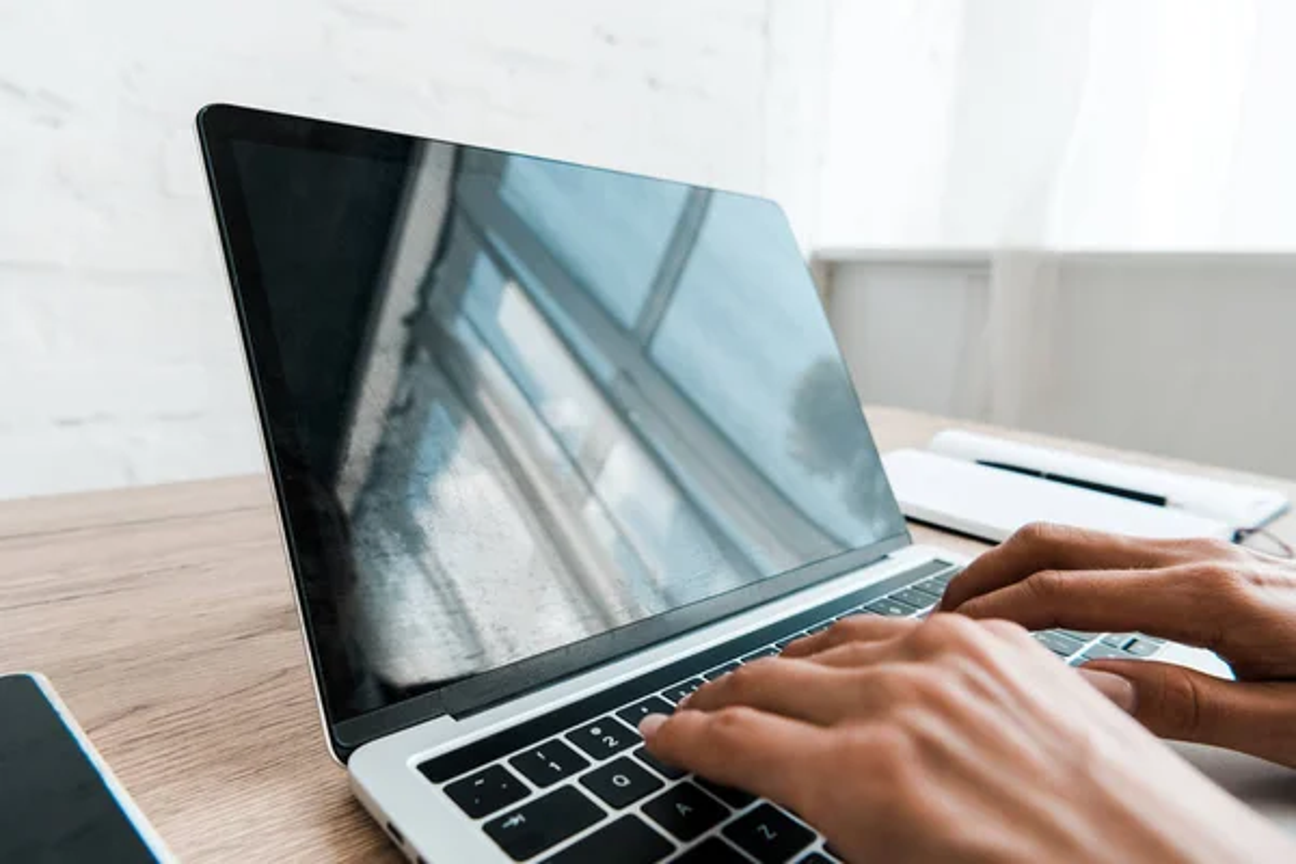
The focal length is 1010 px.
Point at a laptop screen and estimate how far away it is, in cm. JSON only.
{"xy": [536, 402], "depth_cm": 29.6}
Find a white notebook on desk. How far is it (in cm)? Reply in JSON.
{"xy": [1065, 491], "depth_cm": 48.8}
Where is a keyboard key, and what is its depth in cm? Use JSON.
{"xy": [685, 811], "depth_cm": 21.1}
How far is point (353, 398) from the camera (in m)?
0.258
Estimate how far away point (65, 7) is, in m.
0.617
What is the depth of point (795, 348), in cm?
39.2
